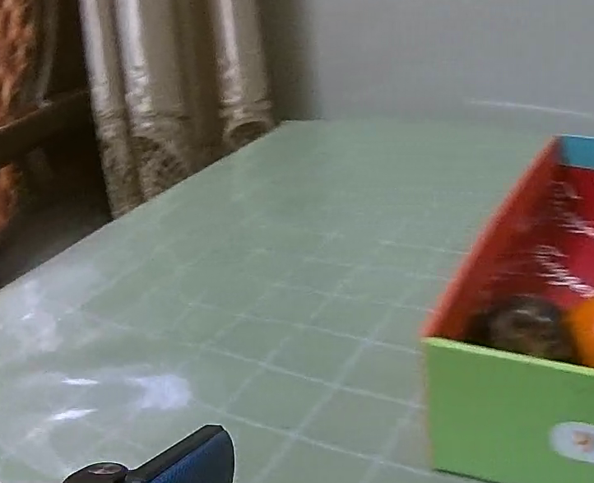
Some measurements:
Input: The spot at column 355, row 152 — depth in inches? No need to be exact.
Output: Approximately 22 inches.
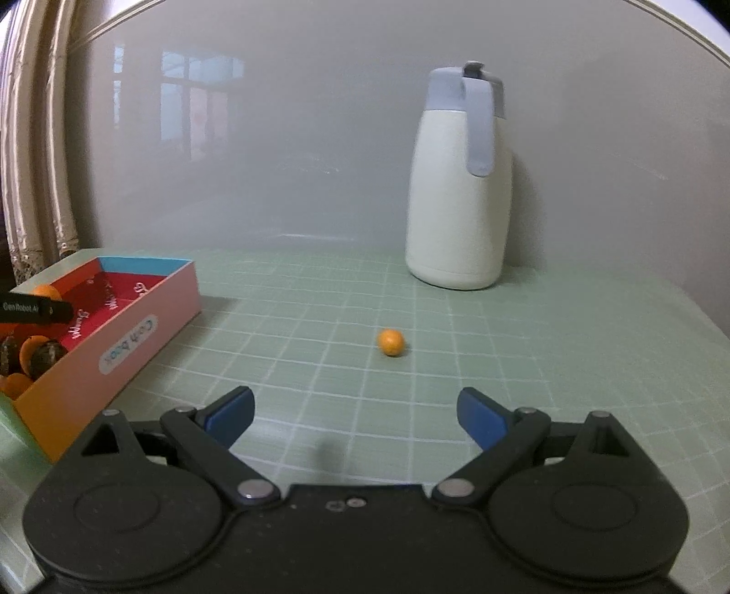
Input: The spot at column 231, row 141 — depth in inches? No need to be exact.
Output: Approximately 19 inches.
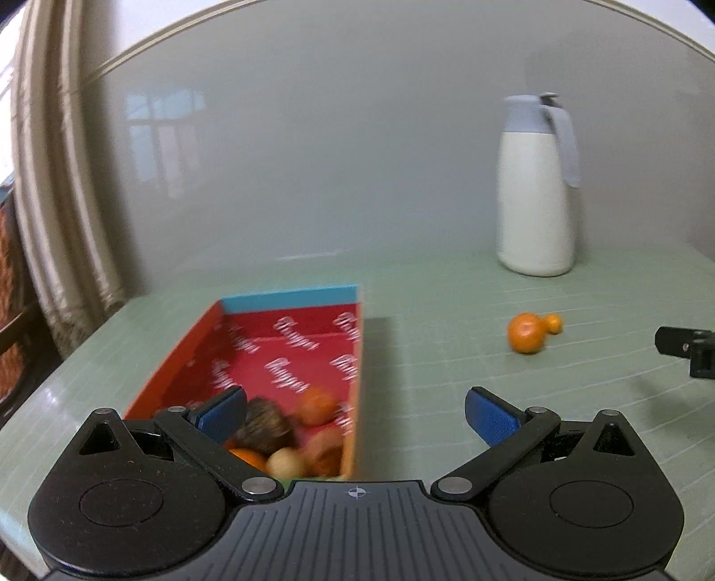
Input: The spot at column 154, row 265 — depth in inches? No need to be exact.
Output: Approximately 24 inches.
